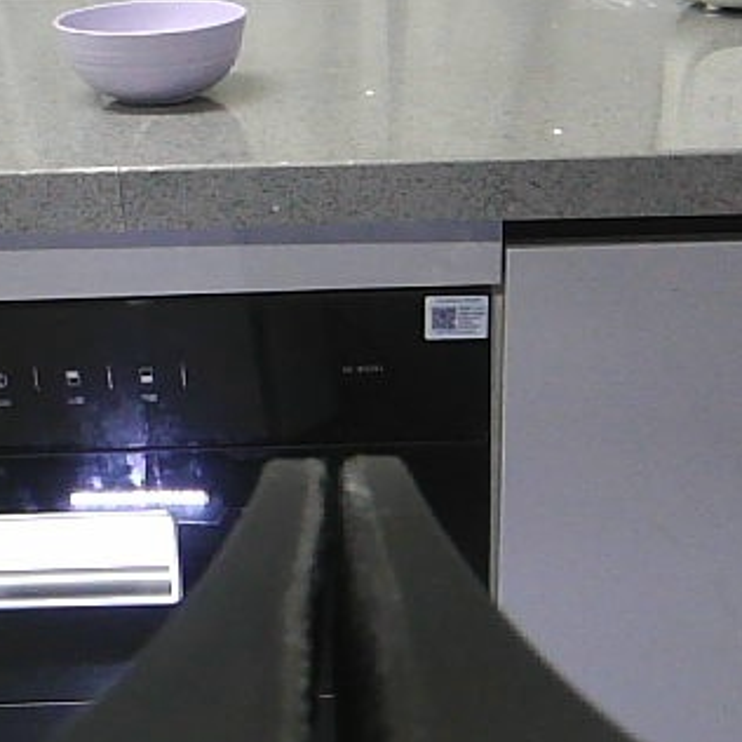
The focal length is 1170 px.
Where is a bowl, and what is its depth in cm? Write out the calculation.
Location: (153, 50)
Edges: (64, 50), (238, 50)
Span in pixels = 238 − 64 = 174 px
Physical span ≈ 11.6 cm
Depth = focal length × physical span ÷ span in pixels = 1170 × 11.6 ÷ 174 = 78.0 cm
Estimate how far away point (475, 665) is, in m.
0.081
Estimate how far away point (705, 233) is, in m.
0.704
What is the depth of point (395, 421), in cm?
76.0
